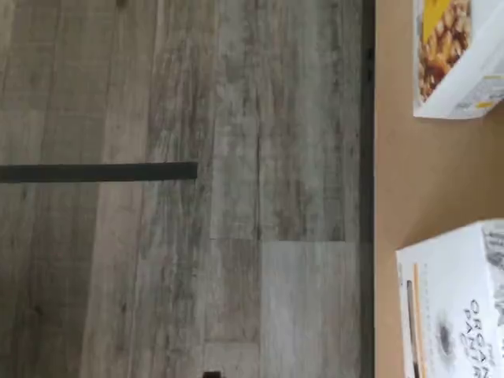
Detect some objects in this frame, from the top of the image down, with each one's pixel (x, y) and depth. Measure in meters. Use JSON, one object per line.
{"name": "white snack box", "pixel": [458, 45], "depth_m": 0.306}
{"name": "black strip", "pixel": [171, 171], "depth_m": 0.495}
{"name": "white snack box", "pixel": [451, 283], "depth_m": 0.256}

